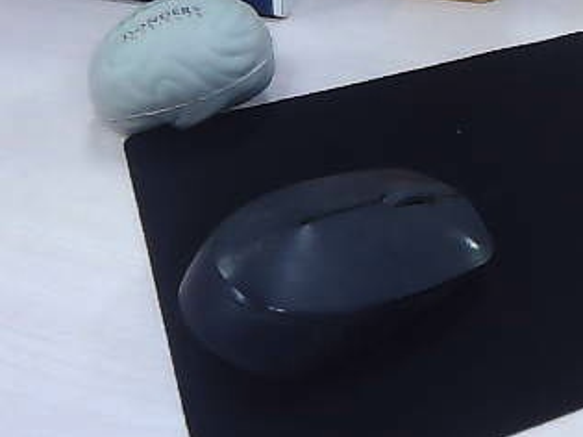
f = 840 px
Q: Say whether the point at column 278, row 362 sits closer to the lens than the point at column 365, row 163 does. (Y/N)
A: Y
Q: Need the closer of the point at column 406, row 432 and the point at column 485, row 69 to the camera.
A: point at column 406, row 432
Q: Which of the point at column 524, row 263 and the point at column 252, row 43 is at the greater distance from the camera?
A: point at column 252, row 43
